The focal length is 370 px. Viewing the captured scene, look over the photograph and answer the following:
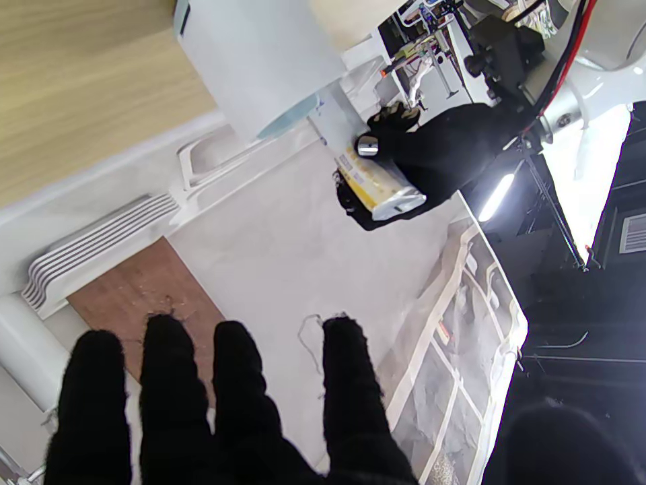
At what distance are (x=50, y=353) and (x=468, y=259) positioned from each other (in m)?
1.09

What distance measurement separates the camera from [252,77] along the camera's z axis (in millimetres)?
260

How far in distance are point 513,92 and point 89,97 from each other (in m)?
0.35

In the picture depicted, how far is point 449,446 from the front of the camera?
89.6 centimetres

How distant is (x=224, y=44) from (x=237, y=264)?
0.46m

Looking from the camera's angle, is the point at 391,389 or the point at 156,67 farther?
the point at 391,389

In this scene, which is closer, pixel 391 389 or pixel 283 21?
pixel 283 21

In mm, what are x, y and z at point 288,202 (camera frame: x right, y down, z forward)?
(-76, -85, 783)

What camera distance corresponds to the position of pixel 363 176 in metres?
0.29

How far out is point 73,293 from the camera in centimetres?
48.1

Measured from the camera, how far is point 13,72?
22.2 cm

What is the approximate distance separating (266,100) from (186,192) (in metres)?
0.39

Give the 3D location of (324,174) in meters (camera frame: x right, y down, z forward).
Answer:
(0.001, -0.158, 0.868)

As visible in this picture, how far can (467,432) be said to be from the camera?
0.95 m

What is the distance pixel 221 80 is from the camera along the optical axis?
276 millimetres

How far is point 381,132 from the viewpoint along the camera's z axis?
296 millimetres

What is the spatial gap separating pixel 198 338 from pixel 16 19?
488mm

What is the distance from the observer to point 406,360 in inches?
35.33

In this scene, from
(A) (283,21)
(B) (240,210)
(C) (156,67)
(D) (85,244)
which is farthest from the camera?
(B) (240,210)

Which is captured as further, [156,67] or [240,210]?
[240,210]

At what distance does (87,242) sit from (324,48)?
1.439 ft

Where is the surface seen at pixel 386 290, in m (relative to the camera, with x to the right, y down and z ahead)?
(0.151, 0.118, 0.914)

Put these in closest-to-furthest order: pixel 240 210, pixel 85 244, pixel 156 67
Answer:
pixel 156 67
pixel 85 244
pixel 240 210
